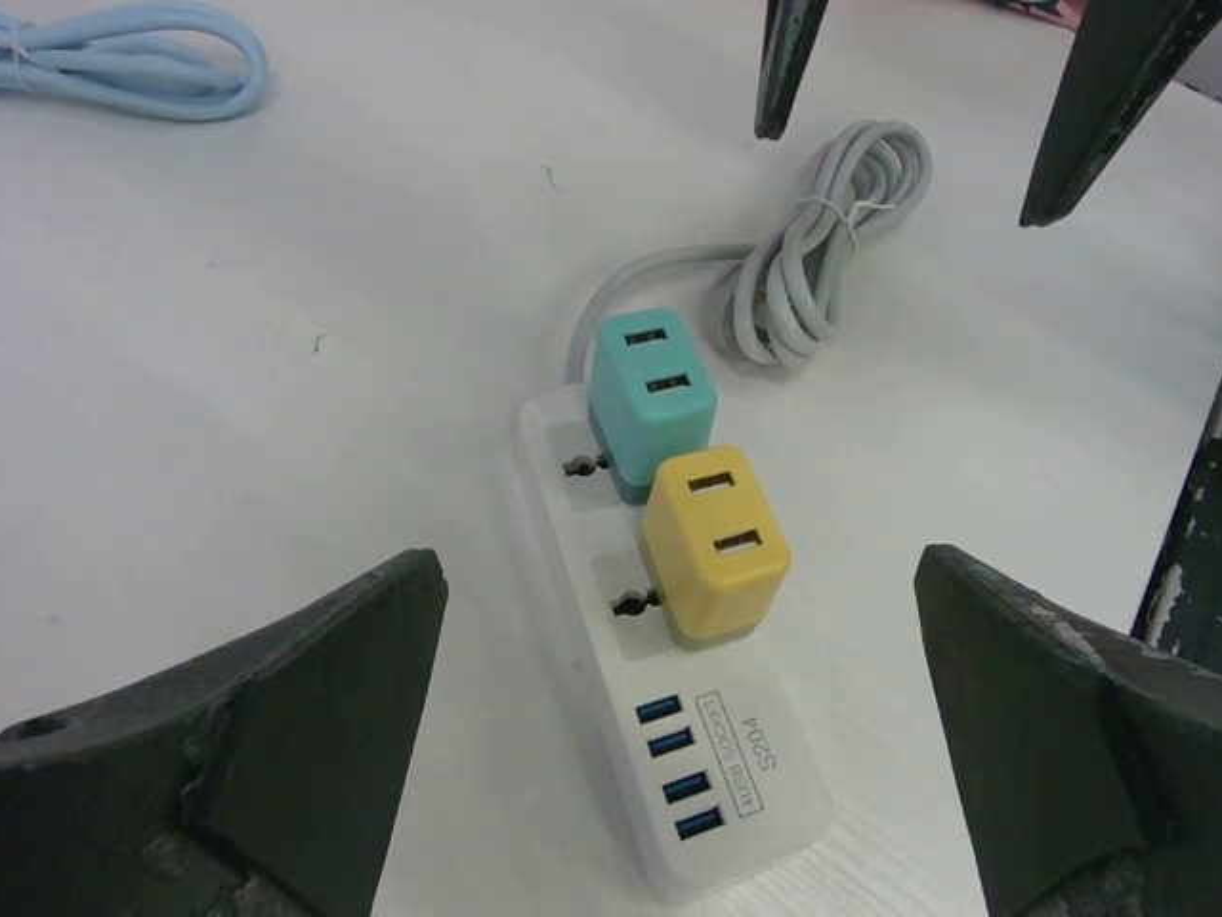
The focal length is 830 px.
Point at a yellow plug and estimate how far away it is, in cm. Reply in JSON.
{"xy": [715, 539], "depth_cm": 20.7}
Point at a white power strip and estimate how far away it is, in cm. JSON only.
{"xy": [692, 707], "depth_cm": 22.7}
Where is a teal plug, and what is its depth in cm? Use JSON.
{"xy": [652, 396], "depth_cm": 22.6}
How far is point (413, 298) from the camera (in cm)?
33.0
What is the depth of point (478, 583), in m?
0.27
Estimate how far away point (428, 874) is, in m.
0.22
